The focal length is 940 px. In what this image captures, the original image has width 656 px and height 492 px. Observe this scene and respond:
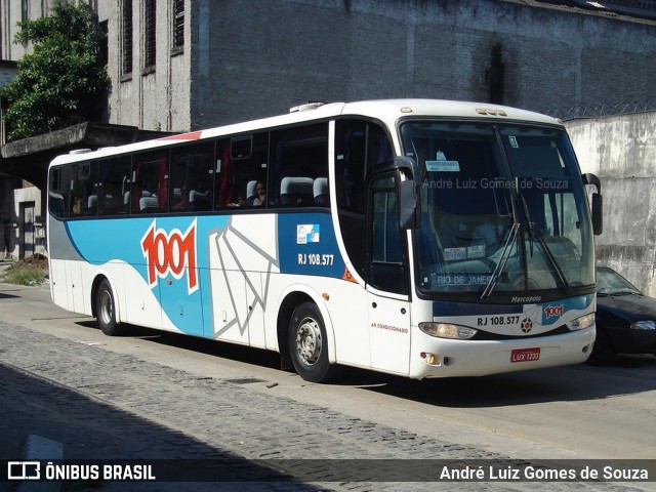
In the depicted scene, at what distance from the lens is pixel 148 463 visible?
7148 millimetres

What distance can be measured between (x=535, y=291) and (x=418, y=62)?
23.8m

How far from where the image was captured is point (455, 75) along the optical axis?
3384cm

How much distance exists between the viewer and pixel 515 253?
1036cm

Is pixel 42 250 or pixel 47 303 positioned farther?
pixel 42 250

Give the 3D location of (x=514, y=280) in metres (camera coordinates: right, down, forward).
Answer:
(2.04, 0.38, 10.32)

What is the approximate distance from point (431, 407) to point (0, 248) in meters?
33.7

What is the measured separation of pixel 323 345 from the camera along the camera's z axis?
1164 cm

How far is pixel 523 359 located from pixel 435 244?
1.64m

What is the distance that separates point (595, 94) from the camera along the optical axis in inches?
1433

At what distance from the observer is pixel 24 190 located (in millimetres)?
38531

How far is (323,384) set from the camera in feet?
38.6

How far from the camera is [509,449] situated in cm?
820

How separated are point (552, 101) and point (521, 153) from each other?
84.1 feet

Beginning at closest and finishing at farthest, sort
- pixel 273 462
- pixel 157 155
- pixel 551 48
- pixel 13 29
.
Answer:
pixel 273 462 → pixel 157 155 → pixel 551 48 → pixel 13 29

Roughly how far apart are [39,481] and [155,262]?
9893 millimetres

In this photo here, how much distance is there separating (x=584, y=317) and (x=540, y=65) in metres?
25.9

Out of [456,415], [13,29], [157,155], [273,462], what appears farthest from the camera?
[13,29]

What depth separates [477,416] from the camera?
32.5ft

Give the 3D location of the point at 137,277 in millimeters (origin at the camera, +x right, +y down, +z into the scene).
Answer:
(-3260, 536, 16125)

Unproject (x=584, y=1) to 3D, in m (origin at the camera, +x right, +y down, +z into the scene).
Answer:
(11.30, -10.76, 41.38)

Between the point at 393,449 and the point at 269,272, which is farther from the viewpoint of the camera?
the point at 269,272
